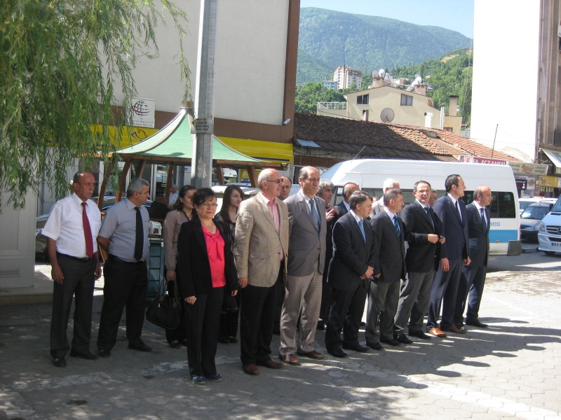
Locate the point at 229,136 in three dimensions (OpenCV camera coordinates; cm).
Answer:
(-178, -259, 2048)

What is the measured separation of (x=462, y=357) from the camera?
6.73m

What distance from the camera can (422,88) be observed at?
5784cm

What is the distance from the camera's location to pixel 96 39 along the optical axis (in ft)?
19.9

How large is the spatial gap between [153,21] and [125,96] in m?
1.22

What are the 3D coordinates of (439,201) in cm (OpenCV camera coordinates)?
(215, -11, 791)

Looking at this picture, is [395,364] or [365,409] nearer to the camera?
[365,409]

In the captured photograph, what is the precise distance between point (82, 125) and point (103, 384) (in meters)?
2.49

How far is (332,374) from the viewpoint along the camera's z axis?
586cm

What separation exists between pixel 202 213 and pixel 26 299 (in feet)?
14.6

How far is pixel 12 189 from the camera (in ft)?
18.9

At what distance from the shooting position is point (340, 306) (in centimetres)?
649

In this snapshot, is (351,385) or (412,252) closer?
(351,385)

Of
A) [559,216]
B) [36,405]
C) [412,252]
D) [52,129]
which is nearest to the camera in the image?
[36,405]

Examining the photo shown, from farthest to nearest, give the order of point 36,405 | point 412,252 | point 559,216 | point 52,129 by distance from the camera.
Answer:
point 559,216
point 412,252
point 52,129
point 36,405

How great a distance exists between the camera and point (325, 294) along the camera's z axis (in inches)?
309

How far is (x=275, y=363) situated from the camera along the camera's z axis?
5926 millimetres

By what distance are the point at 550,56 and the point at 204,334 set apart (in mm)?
37770

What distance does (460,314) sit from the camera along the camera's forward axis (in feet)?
26.3

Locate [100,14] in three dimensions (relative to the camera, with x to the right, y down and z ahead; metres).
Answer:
(-1.85, -2.01, 6.00)

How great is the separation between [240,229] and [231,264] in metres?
0.40

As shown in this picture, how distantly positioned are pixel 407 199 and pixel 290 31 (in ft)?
33.2

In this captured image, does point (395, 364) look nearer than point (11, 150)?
No
